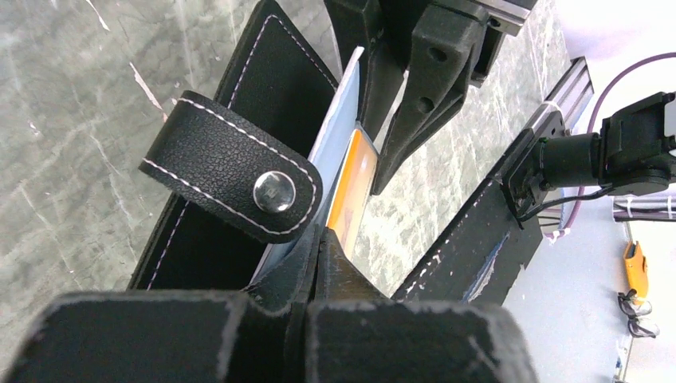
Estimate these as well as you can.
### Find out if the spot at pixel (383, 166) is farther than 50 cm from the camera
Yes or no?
No.

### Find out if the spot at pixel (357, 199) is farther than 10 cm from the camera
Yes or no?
Yes.

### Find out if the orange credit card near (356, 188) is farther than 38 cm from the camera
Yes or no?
No.

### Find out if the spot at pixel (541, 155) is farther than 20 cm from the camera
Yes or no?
Yes.

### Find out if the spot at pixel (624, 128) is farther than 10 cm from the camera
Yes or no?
Yes.

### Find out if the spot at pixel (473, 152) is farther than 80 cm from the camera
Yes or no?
No.

